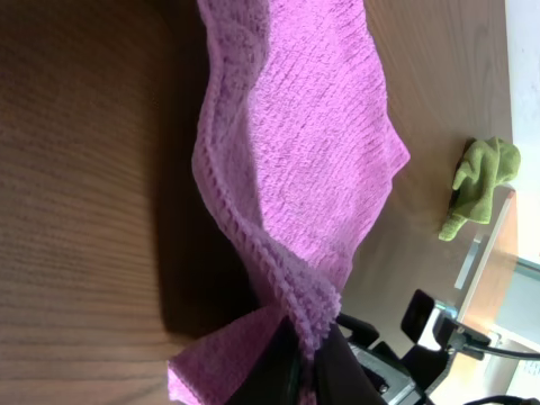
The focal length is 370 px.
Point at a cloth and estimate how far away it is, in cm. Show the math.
Position in the image: (488, 168)
Endpoints: (461, 227), (501, 139)
Apparent size = √((501 - 461)² + (227 - 139)²) = 97 px
Physical size ≈ 15.5 cm
Distance from the camera = focal length × physical size / apparent size = 370 × 15.5 / 97 = 59.1 cm
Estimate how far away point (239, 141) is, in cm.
20.5
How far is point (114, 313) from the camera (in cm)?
18.2
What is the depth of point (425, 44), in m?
0.36
